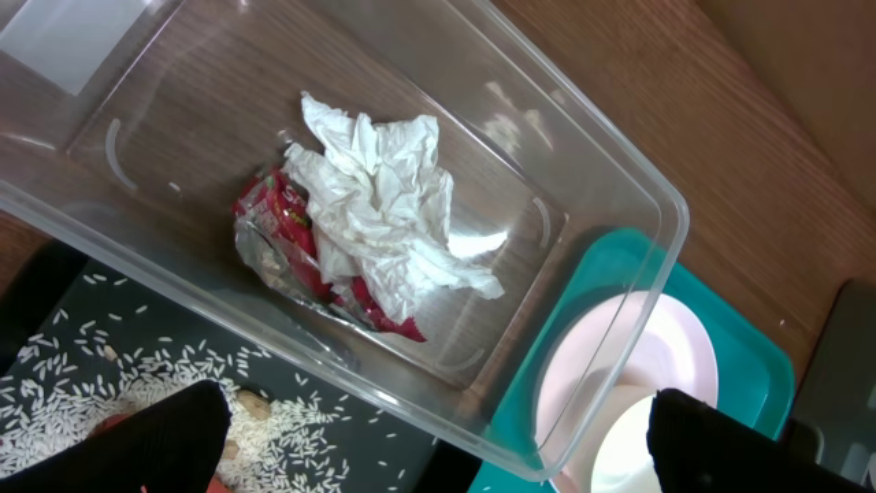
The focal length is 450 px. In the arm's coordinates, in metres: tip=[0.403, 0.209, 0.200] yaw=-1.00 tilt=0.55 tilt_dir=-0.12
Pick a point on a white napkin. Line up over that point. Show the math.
White napkin: pixel (378, 186)
Where the gripper would land: (326, 292)
Offset right in the image ≈ 0.030 m
Offset up in the image ≈ 0.063 m
Image right, in the arm's axes = (cos(yaw), sin(yaw)) = (cos(-1.00), sin(-1.00)) = (0.540, -0.841)
Image up, in the arm's axes = (-sin(yaw), cos(yaw)) = (0.841, 0.540)
Move = offset right × image right + offset up × image up = 0.030 × (0.540, -0.841) + 0.063 × (0.841, 0.540) = (0.069, 0.009) m
Target = tip + move = (0.403, 0.209) + (0.069, 0.009) = (0.472, 0.218) m
Length of the move = √(0.069² + 0.009²) = 0.070 m
Lined up already (within 0.02 m)? 0.070 ≥ 0.02, so no
